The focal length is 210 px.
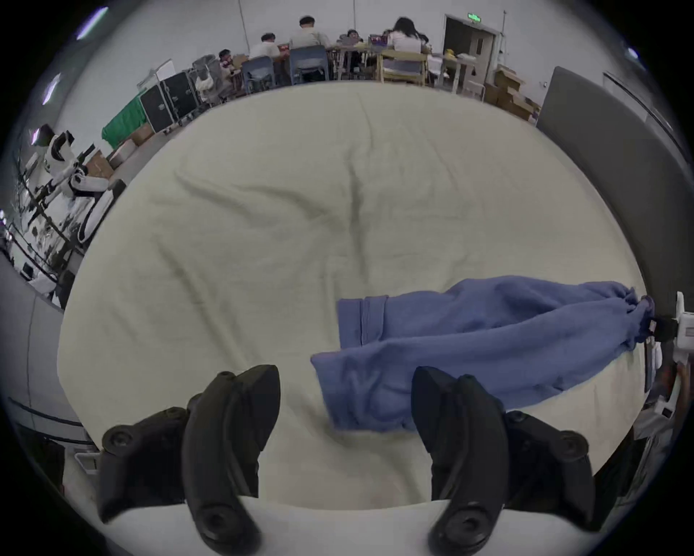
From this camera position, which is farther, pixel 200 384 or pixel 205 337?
pixel 205 337

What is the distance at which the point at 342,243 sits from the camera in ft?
0.749

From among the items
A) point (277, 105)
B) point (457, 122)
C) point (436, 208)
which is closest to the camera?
point (436, 208)

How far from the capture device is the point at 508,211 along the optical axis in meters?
0.254

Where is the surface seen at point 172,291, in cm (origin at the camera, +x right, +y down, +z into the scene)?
(-22.8, 1.6, 20.6)

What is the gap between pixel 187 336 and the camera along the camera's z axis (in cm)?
18.0

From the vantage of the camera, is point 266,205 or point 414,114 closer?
point 266,205

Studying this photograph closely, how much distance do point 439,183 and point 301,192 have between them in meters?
0.211

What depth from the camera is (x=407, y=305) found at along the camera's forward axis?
183mm

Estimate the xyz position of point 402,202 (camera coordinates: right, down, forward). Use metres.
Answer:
(0.074, -0.102, 0.256)

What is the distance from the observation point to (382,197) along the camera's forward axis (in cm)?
26.2

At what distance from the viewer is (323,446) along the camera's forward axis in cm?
14.3

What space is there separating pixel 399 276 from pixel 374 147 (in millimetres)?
272

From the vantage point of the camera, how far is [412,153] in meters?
0.320

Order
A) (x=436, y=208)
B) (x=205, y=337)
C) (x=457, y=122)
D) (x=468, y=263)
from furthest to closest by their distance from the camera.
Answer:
(x=457, y=122), (x=436, y=208), (x=468, y=263), (x=205, y=337)

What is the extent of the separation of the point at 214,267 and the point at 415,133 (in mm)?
470

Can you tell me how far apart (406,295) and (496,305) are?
0.100 m

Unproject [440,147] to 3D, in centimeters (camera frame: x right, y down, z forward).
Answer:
(19.1, -26.9, 33.8)

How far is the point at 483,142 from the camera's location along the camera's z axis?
37.7 centimetres

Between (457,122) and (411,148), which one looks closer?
(411,148)

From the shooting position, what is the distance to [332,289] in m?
0.204

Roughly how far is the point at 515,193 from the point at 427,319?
0.331m

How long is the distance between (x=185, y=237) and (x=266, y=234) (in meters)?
0.147
